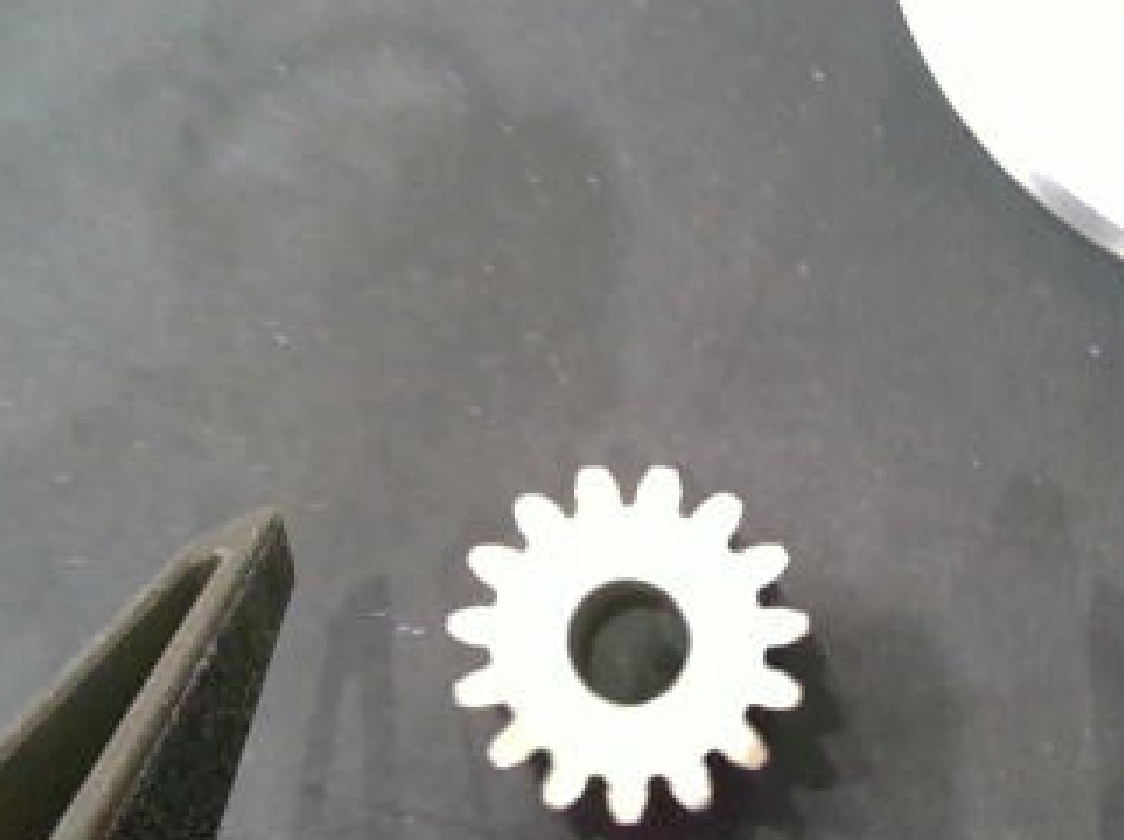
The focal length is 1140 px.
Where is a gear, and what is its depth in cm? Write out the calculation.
Position in the image: (611, 554)
Endpoints: (529, 546), (752, 769)
Apparent span = √((752 - 529)² + (769 - 546)²) = 315 px
True span ≈ 3.7 cm
Distance = focal length × true span / apparent span = 1140 × 3.7 / 315 = 13.4 cm
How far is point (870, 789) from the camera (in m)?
0.157
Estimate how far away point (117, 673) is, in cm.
10.0
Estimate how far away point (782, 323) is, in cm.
16.3
